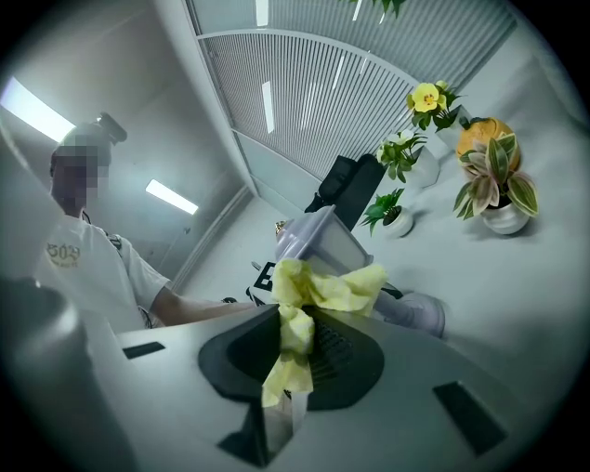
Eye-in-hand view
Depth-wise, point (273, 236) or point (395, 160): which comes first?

Point (395, 160).

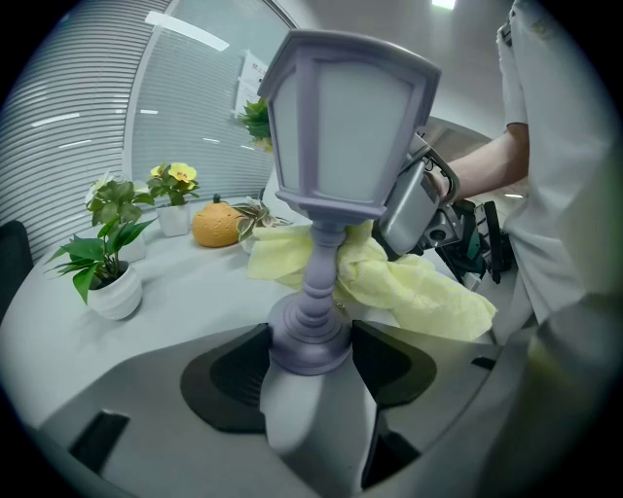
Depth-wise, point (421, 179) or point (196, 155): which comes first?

Point (421, 179).

